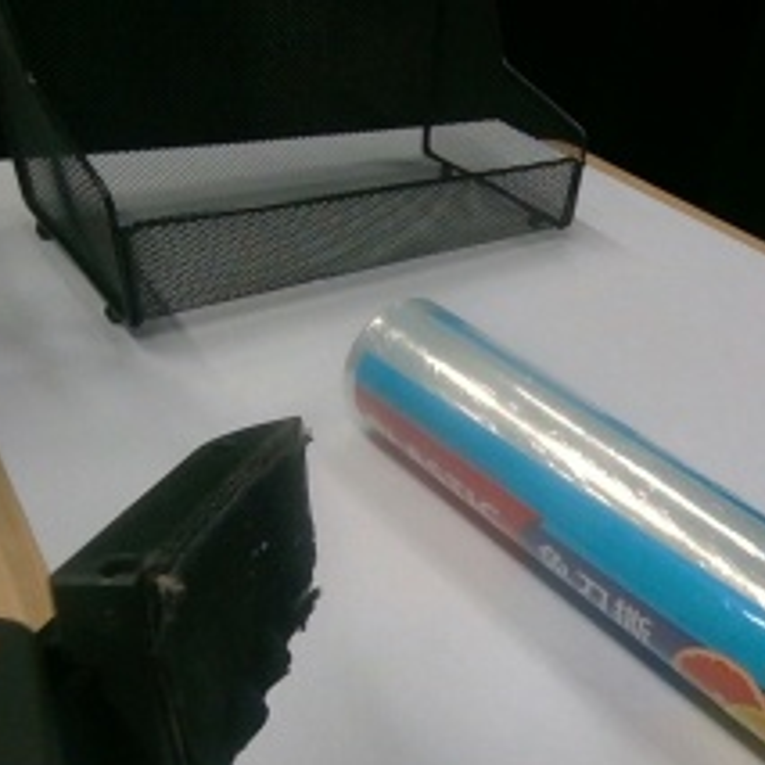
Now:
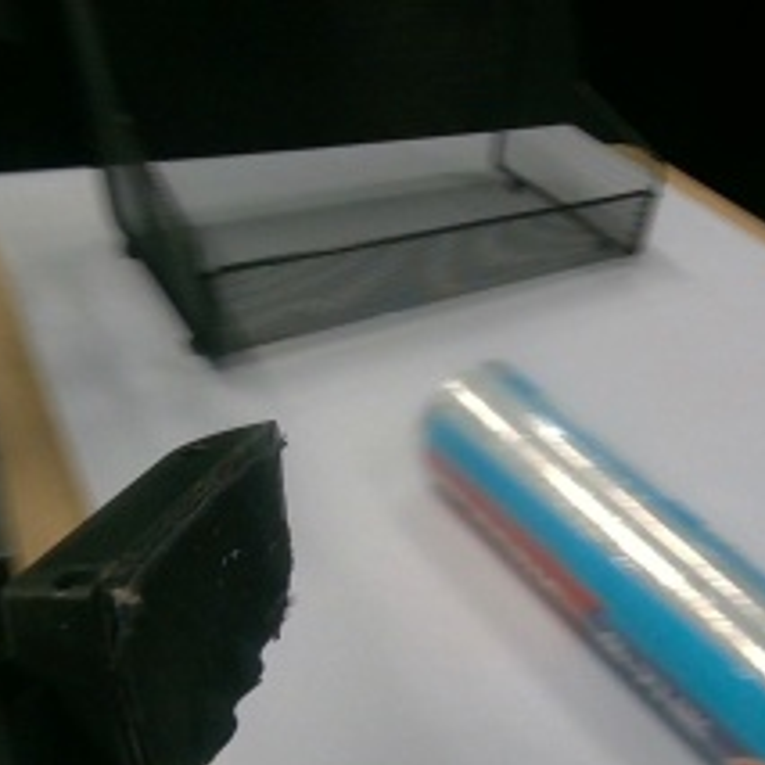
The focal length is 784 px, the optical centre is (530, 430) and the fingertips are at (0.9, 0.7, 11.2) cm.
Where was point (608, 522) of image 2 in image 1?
[547, 440]
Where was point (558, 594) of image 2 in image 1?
[494, 514]
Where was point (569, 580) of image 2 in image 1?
[506, 499]
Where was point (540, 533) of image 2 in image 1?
[475, 456]
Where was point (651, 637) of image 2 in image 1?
[596, 546]
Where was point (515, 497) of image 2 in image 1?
[448, 424]
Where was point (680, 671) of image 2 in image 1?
[626, 576]
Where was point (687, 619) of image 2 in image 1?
[634, 526]
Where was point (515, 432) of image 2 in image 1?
[446, 363]
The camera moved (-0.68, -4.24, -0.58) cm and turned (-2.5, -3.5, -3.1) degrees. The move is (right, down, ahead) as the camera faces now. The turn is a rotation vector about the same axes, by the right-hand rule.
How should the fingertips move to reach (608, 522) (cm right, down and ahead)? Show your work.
Same point in image 1: (547, 440)
Lens distortion: small
Without the rotation = (547, 440) rotated by (2.5, 3.5, 3.1) degrees = (595, 408)
Parallax in y = 408 − 522 = -114 px
Pixels from centre = 408 − 430 = -22 px
Depth = (focal length × move down − pixels from centre × move ahead) / parallax = (784 × (-4.24) − (-22) × (-0.58)) / (-114) = (-3324.16 − 12.76) / (-114) = -3336.92 / (-114) = 29.3 cm
Right of the camera = (x − centre x) × depth / focal length = (608 − 530) × 29.3 / 784 = 2.9 cm
Down from the camera = (y − centre y) × depth / focal length = (522 − 430) × 29.3 / 784 = 3.4 cm
From the fingertips = (right, down, depth) − fingertips = (2.9, 3.4, 29.3) − (0.9, 0.7, 11.2) = (2.0, 2.7, 18.1) cm
Between the fingers? no
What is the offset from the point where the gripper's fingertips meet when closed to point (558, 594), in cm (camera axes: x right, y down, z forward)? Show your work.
Same point in image 1: (494, 514)
Lens distortion: small
Without the rotation = (494, 514) rotated by (2.5, 3.5, 3.1) degrees = (538, 479)
Parallax in y = 479 − 594 = -115 px
Pixels from centre = 479 − 430 = 49 px
Depth = (focal length × move down − pixels from centre × move ahead) / parallax = (784 × (-4.24) − 49 × (-0.58)) / (-115) = (-3324.16 − (-28.42)) / (-115) = -3295.74 / (-115) = 28.7 cm
Right of the camera = (x − centre x) × depth / focal length = (558 − 530) × 28.7 / 784 = 1.0 cm
Down from the camera = (y − centre y) × depth / focal length = (594 − 430) × 28.7 / 784 = 6.0 cm
From the fingertips = (right, down, depth) − fingertips = (1.0, 6.0, 28.7) − (0.9, 0.7, 11.2) = (0.1, 5.3, 17.5) cm
Between the fingers? no
